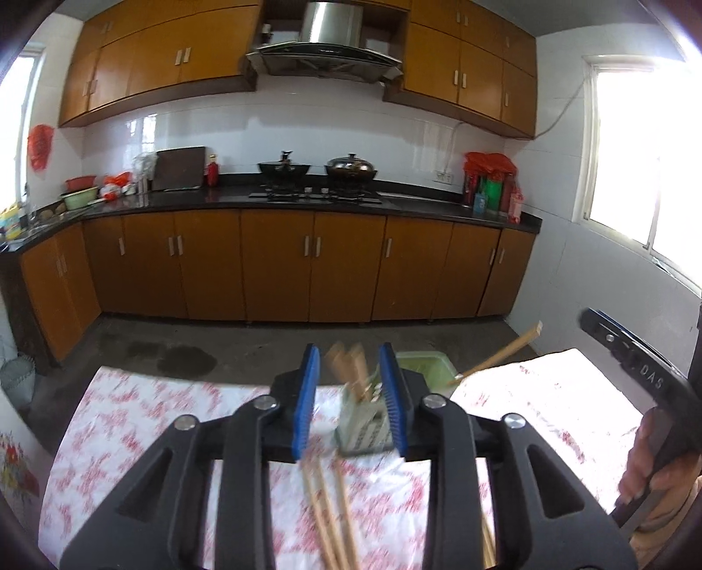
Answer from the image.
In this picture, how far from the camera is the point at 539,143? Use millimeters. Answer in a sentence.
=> In this image, the depth of the point at 539,143 is roughly 1419 mm.
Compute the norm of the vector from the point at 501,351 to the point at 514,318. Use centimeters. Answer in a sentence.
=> The estimated distance from the point at 514,318 to the point at 501,351 is 196 cm.
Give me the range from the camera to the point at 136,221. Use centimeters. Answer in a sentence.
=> From where the picture was taken, the point at 136,221 is about 111 cm away.
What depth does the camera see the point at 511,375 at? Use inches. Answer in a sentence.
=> The depth of the point at 511,375 is 19 in.
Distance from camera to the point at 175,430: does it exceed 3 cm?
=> yes
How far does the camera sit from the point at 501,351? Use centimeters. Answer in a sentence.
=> The point at 501,351 is at a depth of 24 cm.
